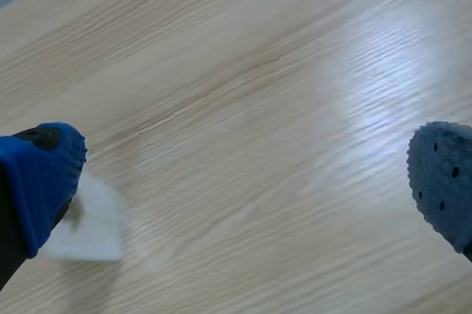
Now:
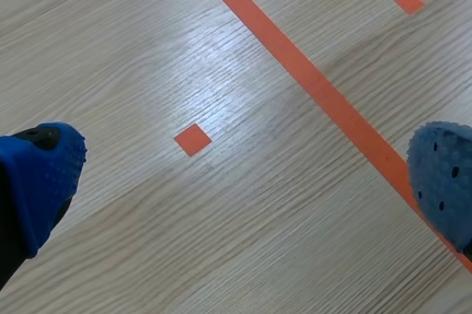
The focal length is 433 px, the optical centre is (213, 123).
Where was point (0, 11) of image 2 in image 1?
[271, 38]
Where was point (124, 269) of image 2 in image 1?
out of view
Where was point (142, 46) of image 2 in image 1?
[459, 92]
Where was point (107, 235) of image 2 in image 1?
out of view
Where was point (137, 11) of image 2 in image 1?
[447, 46]
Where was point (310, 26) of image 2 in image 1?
out of view
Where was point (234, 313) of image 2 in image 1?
out of view
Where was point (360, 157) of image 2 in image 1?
out of view
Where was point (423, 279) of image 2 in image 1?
out of view
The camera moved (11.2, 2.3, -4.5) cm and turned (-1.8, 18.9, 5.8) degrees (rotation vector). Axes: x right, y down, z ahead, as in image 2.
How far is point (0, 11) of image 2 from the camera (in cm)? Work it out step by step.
Same point in image 1: (271, 38)
Lens distortion: small
Corrected for the turn = (271, 38) rotated by (1.8, -18.9, -5.8) degrees = (117, 24)
Disparity in x = 117 - 0 = 117 px
Pixels from centre = 117 - 213 = -96 px
Depth = (focal length × move right - pixels from centre × move ahead) / disparity = (433 × 11.2 - (-96) × (-4.5)) / 117 = (4849.6 - 432) / 117 = 4417.6 / 117 = 37.8 cm
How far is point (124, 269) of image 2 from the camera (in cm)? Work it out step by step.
Same point in image 1: out of view, so can't triangulate
Estimated depth ≈ 28.1 cm
